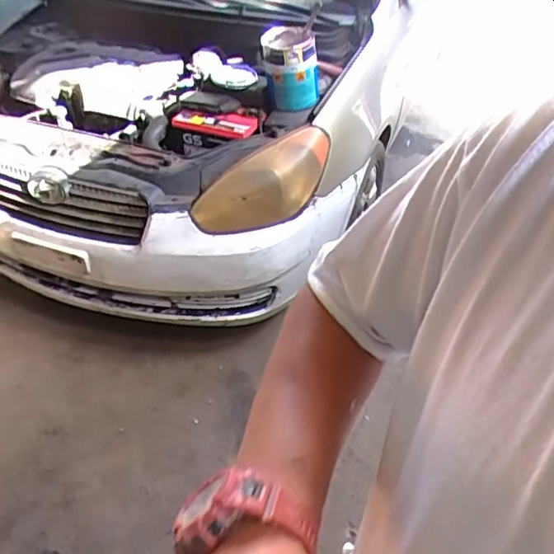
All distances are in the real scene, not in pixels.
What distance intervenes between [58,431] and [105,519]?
34.7 cm

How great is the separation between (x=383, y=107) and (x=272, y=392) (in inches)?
68.71

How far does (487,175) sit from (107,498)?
62.30 inches

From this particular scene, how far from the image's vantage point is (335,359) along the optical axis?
416 millimetres

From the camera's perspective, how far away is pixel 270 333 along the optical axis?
6.635ft

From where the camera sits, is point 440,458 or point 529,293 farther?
point 440,458

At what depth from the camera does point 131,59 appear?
2.080m

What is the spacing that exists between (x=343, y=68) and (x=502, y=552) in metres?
1.805

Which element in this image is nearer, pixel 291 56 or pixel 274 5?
pixel 291 56

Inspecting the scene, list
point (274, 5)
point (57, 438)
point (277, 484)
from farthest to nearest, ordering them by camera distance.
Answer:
point (274, 5)
point (57, 438)
point (277, 484)

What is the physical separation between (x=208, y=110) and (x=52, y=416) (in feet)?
3.622

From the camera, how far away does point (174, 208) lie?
1.619 m

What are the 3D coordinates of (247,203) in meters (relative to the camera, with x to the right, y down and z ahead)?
(-0.084, -0.213, 1.610)

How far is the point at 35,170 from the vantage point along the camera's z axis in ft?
5.611

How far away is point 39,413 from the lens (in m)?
1.792

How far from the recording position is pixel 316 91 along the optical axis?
5.753ft

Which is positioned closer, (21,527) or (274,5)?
(21,527)

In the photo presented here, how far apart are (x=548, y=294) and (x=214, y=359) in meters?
1.799

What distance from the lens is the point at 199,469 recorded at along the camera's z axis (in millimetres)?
1743

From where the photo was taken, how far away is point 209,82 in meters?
1.839

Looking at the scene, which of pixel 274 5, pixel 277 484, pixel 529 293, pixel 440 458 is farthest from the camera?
pixel 274 5

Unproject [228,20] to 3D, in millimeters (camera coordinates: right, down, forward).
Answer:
(-181, -962, 2090)

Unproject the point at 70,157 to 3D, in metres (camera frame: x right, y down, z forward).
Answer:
(-0.643, -0.373, 1.737)
